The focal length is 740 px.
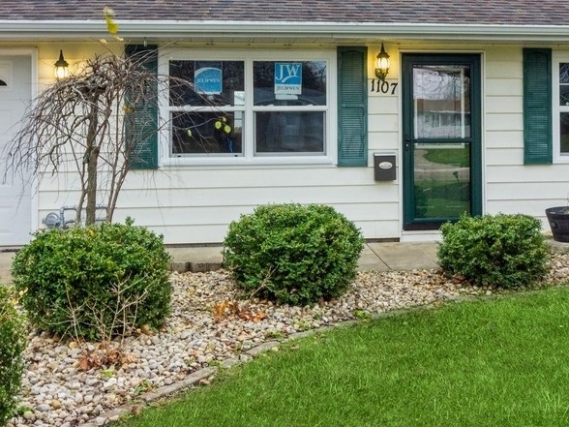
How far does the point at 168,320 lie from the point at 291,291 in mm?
918

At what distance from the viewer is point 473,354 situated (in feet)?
14.8

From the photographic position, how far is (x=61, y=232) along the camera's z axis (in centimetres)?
510

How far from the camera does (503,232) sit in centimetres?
597

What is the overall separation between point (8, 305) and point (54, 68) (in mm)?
4590

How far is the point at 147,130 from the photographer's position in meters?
7.69

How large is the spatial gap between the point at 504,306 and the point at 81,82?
3534 mm

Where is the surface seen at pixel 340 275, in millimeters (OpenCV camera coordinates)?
(434, 453, 5692)

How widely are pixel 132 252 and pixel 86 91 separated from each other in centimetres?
140

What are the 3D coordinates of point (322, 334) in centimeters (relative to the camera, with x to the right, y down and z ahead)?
(27, 79, 506)

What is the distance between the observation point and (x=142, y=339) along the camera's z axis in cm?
498

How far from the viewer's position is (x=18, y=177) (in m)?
8.03

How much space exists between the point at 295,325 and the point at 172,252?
2.79m

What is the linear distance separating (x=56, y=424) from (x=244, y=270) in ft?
7.38

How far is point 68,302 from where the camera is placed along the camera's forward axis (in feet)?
16.2

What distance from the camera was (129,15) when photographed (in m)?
7.49

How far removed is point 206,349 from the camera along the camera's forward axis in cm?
481

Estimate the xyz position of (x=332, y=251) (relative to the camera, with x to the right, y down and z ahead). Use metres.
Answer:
(0.37, 0.27, 5.64)
